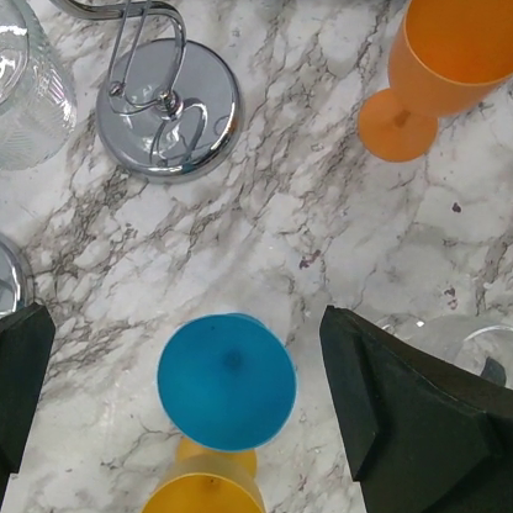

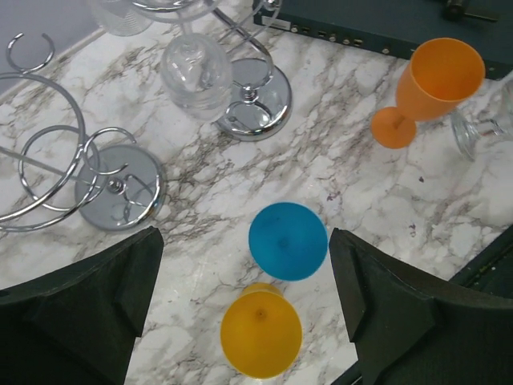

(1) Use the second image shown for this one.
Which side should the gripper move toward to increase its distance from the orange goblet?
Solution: left
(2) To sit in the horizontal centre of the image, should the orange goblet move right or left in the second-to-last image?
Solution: left
